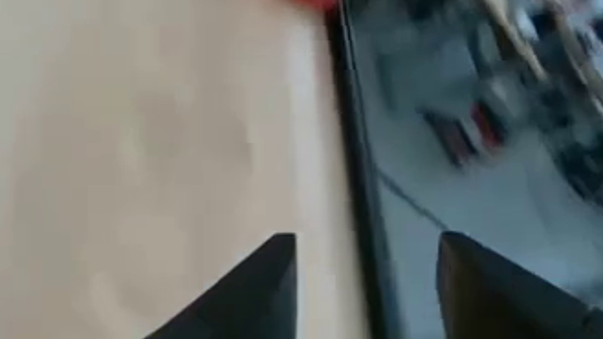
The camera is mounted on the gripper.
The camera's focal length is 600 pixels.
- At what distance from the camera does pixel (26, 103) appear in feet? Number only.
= 0.9
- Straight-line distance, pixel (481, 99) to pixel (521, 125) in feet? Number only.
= 1.2
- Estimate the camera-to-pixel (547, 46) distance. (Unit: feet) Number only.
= 10.8
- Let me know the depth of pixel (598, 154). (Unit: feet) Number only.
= 14.4
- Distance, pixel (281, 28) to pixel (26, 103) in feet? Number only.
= 0.9
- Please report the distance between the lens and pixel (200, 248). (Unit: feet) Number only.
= 1.0
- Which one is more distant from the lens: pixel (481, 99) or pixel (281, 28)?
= pixel (481, 99)
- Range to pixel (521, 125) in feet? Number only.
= 12.6
